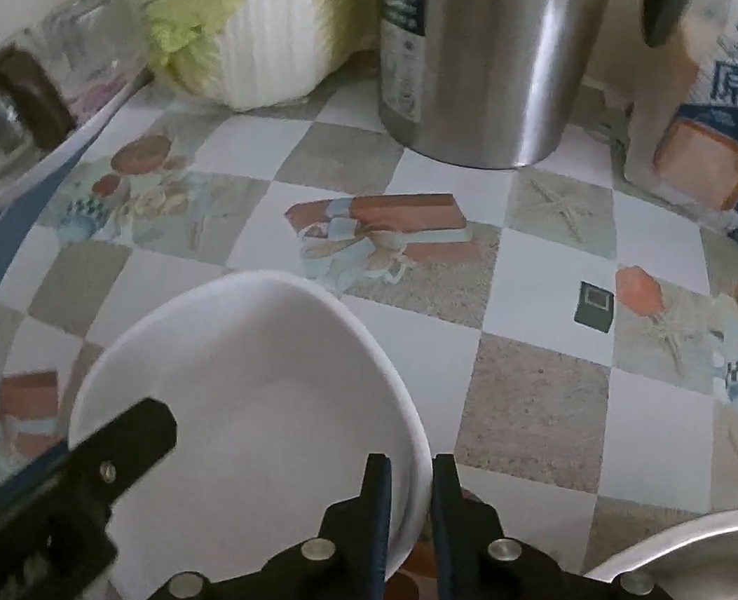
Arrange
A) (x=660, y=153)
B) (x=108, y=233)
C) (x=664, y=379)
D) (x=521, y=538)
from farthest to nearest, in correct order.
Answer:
(x=108, y=233)
(x=660, y=153)
(x=664, y=379)
(x=521, y=538)

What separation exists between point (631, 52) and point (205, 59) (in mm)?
315

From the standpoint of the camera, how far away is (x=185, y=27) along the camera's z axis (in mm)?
190

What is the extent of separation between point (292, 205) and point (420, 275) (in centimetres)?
8.4

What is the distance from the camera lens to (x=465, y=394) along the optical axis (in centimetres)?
17.8

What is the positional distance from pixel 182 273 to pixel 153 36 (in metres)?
0.146

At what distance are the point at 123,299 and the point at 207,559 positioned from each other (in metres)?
0.146

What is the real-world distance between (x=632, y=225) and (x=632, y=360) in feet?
0.298

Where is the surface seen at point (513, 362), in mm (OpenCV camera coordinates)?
(65, 27, 183)

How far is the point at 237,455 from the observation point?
0.159 m

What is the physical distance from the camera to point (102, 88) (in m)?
0.320

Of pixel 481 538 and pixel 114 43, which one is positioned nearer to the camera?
pixel 481 538

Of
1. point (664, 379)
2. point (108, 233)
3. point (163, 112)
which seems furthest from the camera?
point (163, 112)

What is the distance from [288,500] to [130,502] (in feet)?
0.210

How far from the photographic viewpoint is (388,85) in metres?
0.235

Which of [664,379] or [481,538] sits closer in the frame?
[481,538]

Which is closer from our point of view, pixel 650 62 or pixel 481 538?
pixel 481 538

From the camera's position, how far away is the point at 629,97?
11.34 inches

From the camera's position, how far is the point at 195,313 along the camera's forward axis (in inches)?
5.52

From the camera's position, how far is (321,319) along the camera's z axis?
13.7 centimetres

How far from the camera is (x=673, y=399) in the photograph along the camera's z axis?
0.169 meters

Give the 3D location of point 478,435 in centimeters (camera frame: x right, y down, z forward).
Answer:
(4.5, 5.6, 16.9)

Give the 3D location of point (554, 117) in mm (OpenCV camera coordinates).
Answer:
(107, -113, 225)
